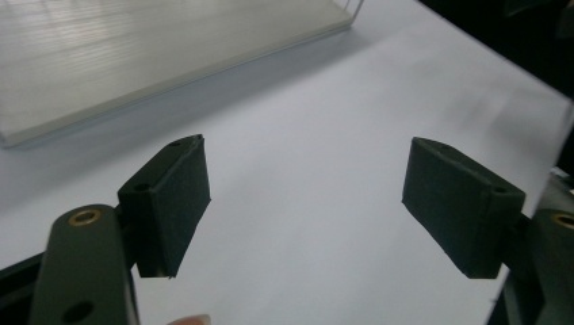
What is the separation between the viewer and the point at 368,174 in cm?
26.1

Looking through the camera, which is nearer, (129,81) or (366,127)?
(129,81)

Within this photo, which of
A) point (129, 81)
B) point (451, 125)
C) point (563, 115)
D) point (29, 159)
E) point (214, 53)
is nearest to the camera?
point (29, 159)

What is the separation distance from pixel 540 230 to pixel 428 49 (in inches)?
17.06

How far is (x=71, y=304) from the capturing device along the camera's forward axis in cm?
4.9

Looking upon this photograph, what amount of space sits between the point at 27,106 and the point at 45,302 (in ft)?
0.70

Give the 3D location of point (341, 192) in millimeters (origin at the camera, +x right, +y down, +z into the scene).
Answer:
(46, 26, 242)

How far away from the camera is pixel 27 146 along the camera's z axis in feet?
0.65

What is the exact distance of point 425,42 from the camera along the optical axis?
440mm

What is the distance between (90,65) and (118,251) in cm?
23.4

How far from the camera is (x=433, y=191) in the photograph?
0.307 feet

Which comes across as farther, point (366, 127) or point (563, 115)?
point (563, 115)

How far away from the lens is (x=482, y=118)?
35.9 centimetres

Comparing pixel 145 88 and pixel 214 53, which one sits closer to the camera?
pixel 145 88

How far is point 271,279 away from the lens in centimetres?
18.8

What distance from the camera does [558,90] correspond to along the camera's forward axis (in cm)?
47.8

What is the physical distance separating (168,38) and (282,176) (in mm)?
174

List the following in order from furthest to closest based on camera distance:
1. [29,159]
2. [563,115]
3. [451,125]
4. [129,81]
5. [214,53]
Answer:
1. [563,115]
2. [451,125]
3. [214,53]
4. [129,81]
5. [29,159]

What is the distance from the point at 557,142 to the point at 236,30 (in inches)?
16.50

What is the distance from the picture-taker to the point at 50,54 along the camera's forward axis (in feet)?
0.76

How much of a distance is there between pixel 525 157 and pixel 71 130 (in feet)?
1.48

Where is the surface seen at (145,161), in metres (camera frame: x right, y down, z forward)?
(-0.102, 0.000, 0.213)

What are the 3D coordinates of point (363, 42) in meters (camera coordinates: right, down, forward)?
(0.104, -0.159, 0.390)
